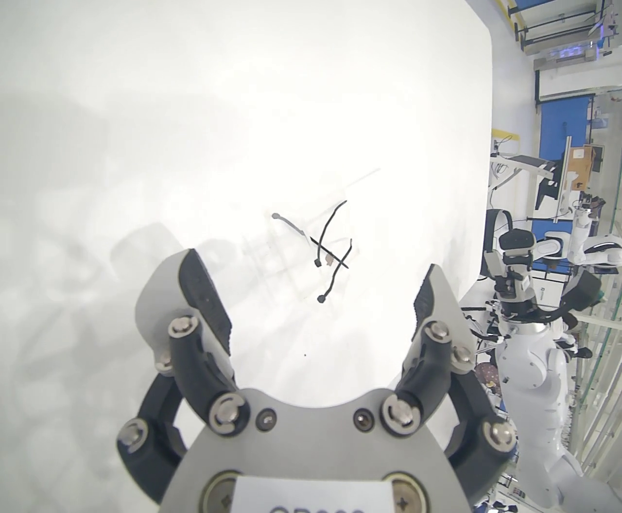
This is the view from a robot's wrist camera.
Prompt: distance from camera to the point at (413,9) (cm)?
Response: 25.6 centimeters

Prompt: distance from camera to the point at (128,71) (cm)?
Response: 10.9 centimeters

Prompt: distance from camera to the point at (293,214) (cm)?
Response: 19.3 centimeters

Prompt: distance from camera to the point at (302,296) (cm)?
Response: 21.3 centimeters

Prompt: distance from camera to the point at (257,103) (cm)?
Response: 15.8 centimeters

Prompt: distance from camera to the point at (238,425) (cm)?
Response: 5.5 centimeters

